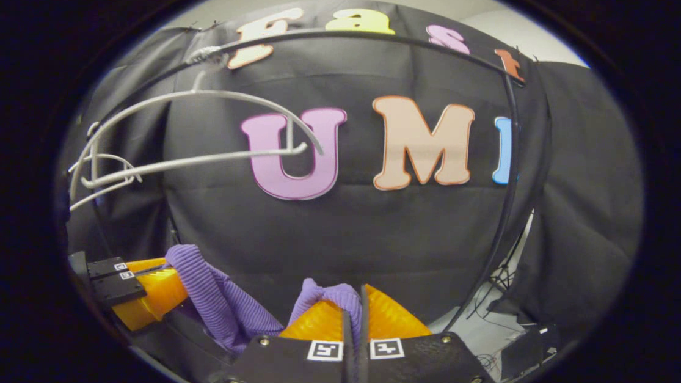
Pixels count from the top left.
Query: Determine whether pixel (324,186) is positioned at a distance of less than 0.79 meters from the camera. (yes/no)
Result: yes
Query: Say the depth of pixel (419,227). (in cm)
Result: roughly 58.3 centimeters
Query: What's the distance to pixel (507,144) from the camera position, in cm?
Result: roughly 48.8 centimeters
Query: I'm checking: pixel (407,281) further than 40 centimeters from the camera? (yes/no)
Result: yes
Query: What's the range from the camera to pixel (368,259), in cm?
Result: roughly 60.6 centimeters
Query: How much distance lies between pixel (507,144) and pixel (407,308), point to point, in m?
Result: roughly 0.872 meters
